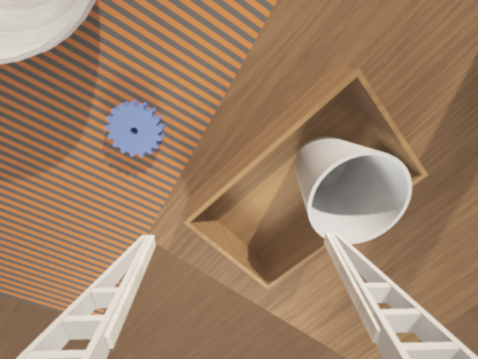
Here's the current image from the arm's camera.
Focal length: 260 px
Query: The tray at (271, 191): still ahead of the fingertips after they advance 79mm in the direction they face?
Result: Yes
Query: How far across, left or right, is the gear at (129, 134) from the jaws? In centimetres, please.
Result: Left 9.8cm
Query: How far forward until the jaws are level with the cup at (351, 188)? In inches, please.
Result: 5.8in
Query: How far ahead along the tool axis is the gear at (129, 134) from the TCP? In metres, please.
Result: 0.152m
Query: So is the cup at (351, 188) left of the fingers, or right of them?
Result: Right
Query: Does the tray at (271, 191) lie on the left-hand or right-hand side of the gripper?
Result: Right
